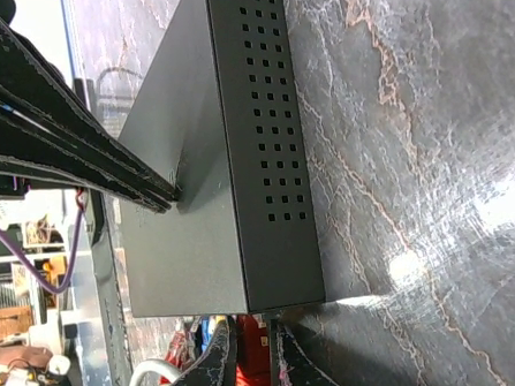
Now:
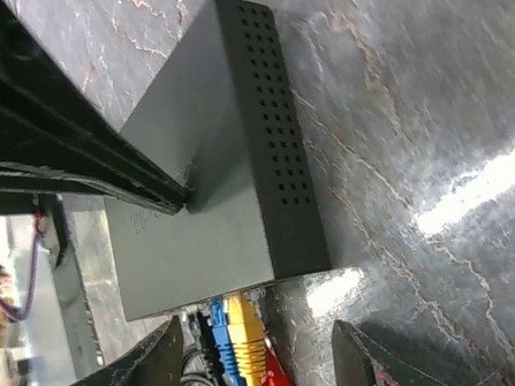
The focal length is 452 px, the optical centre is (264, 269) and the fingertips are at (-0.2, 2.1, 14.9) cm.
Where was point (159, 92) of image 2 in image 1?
[157, 74]
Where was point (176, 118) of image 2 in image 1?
[169, 109]
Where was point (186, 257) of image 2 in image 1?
[175, 265]
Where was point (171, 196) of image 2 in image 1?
[153, 193]
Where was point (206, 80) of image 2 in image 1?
[194, 60]
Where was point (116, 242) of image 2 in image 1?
[126, 232]
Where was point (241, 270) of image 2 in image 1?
[219, 290]
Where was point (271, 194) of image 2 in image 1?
[253, 207]
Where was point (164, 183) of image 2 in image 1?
[144, 178]
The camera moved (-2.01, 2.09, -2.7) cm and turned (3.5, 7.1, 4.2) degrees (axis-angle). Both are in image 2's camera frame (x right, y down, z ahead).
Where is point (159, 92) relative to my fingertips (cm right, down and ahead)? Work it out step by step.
Same point in image 1: (157, 74)
Lens distortion: small
Without the rotation = (157, 74) rotated by (-3.5, -7.1, -4.2) degrees = (86, 109)
Shift in x = 86 - 159 = -73 px
Pixels from centre = 86 - 264 = -178 px
Depth = (focal length * move right - pixels from centre * move ahead) / shift = (452 * (-2.01) - (-178) * (-2.7)) / (-73) = (-908.52 - 480.6) / (-73) = -1389.12 / (-73) = 19.0 cm
Right of the camera = (x - centre x) * depth / focal length = (159 - 264) * 19.0 / 452 = -4.4 cm
Down from the camera = (y - centre y) * depth / focal length = (92 - 269) * 19.0 / 452 = -7.4 cm
From the fingertips = (right, down, depth) - fingertips = (-4.4, -7.4, 19.0) - (-0.2, 2.1, 14.9) = (-4.2, -9.5, 4.1) cm
Would closing now pinch that exact spot? no
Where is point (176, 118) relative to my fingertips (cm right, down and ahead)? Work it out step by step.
Same point in image 1: (169, 109)
Lens distortion: small
Without the rotation = (169, 109) rotated by (-3.5, -7.1, -4.2) degrees = (100, 144)
Shift in x = 100 - 176 = -76 px
Pixels from centre = 100 - 264 = -164 px
Depth = (focal length * move right - pixels from centre * move ahead) / shift = (452 * (-2.01) - (-164) * (-2.7)) / (-76) = (-908.52 - 442.8) / (-76) = -1351.32 / (-76) = 17.8 cm
Right of the camera = (x - centre x) * depth / focal length = (176 - 264) * 17.8 / 452 = -3.5 cm
Down from the camera = (y - centre y) * depth / focal length = (118 - 269) * 17.8 / 452 = -5.9 cm
From the fingertips = (right, down, depth) - fingertips = (-3.5, -5.9, 17.8) - (-0.2, 2.1, 14.9) = (-3.3, -8.0, 2.9) cm
Would closing now pinch that exact spot? no
